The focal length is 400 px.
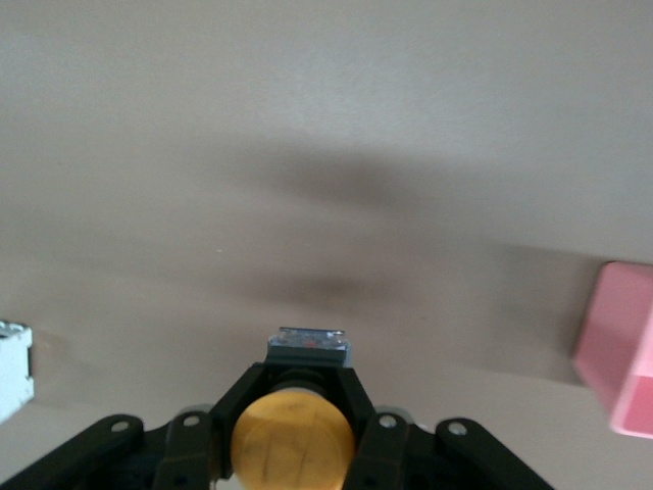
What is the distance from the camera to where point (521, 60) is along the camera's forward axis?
0.887ft

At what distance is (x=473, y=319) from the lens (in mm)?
321

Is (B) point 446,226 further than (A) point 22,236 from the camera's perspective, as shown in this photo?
No

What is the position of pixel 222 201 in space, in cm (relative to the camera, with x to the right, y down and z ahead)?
(-8.4, -3.5, 31.1)

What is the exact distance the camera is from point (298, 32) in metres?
0.276

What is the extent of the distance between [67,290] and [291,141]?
23.5cm

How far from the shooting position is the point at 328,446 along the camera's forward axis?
11.5cm

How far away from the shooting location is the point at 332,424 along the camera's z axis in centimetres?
11.7

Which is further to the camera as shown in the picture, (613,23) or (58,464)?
(613,23)

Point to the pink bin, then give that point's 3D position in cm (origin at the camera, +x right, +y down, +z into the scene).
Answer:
(621, 347), at (20.1, 6.9, 26.8)

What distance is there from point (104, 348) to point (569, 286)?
39.9cm

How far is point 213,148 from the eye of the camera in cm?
30.1

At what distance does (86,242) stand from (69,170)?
2.32 inches

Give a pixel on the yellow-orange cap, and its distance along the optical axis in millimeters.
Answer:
(292, 444), 115 millimeters

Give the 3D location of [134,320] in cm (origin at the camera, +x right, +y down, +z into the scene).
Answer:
(-17.0, 6.4, 34.3)

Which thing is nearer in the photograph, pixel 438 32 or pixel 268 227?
pixel 438 32

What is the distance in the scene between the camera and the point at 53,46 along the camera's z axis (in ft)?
0.949

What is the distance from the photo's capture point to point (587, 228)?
29.6cm

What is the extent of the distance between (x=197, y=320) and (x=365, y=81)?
236mm
